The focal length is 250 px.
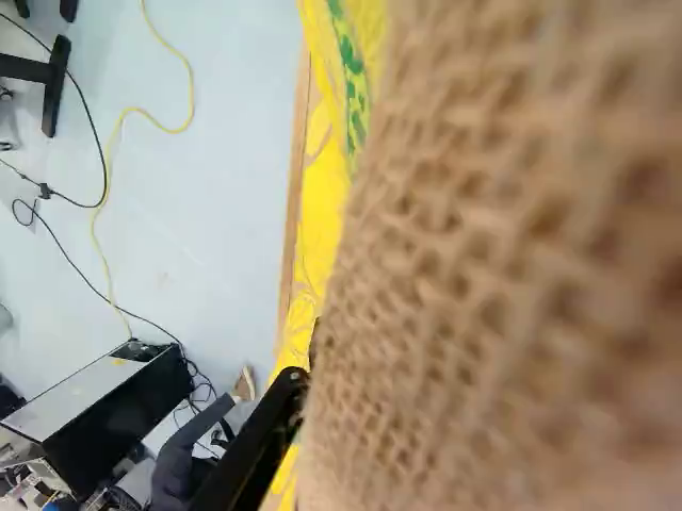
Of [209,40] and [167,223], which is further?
[167,223]

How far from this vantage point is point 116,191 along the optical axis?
1327mm

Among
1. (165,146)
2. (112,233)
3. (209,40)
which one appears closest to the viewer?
(209,40)

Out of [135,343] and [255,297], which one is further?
[135,343]

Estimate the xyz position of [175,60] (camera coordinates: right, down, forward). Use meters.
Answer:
(-0.740, -0.867, 1.048)

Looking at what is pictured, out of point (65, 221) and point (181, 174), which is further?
point (65, 221)

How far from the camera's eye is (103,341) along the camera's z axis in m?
1.784

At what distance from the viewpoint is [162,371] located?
1.484m

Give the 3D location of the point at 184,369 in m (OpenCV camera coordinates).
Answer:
(-1.056, 0.665, 1.611)

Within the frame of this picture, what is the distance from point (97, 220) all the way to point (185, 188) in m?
0.691

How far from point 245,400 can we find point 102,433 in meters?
0.659

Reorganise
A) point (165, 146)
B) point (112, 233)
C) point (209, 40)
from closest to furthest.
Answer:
1. point (209, 40)
2. point (165, 146)
3. point (112, 233)

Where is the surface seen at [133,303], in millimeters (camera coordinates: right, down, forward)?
(-1348, 238, 1565)

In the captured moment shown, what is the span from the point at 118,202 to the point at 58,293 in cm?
106.7

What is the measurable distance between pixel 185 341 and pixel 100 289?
0.673m

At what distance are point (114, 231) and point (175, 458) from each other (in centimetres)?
123.7

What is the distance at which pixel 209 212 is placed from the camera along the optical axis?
1.236 m

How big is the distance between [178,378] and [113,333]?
2.029 feet

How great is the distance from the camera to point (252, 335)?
1.399m

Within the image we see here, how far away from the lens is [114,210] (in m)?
1.372

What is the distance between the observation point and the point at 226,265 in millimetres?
1301

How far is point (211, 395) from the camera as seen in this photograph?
1660 mm

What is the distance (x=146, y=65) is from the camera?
3.556ft
